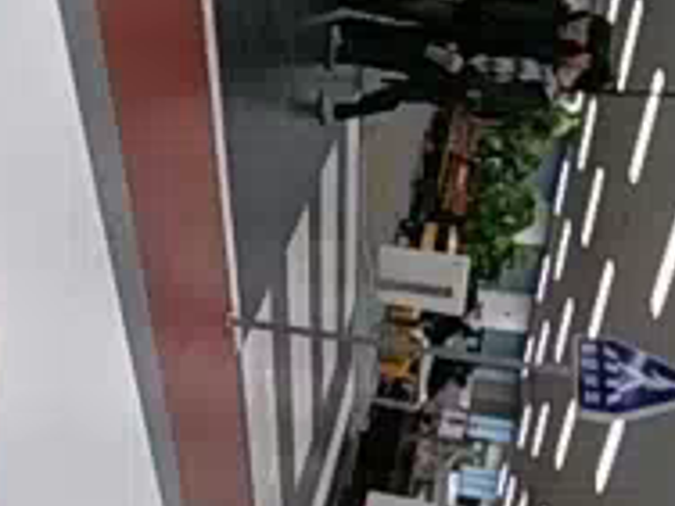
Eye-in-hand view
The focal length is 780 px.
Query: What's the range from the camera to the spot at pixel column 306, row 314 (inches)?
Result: 212.0 inches
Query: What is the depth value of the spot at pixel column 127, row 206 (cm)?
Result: 251.4 centimeters
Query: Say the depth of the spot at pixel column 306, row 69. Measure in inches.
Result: 188.0 inches
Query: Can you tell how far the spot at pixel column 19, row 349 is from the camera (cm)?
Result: 47.4 centimeters
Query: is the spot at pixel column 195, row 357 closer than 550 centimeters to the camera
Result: yes
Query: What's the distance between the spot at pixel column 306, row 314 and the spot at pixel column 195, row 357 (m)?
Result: 2.061 meters
